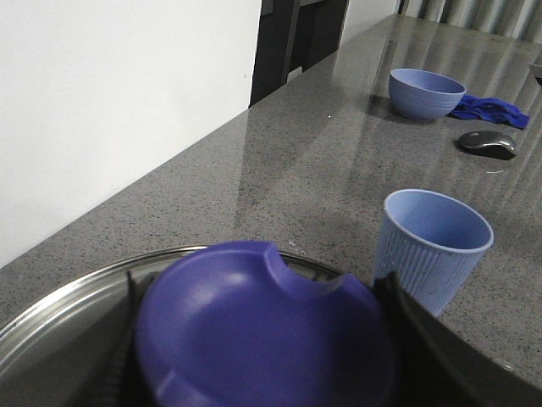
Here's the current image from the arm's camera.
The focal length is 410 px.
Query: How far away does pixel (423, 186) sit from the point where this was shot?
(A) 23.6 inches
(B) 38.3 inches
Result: (A)
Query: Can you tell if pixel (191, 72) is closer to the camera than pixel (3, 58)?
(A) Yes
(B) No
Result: (B)
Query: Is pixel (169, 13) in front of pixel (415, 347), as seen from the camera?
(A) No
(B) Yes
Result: (A)
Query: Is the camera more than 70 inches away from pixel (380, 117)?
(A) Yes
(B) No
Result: (B)
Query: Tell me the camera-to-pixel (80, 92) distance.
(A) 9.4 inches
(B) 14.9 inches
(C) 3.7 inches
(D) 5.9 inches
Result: (B)
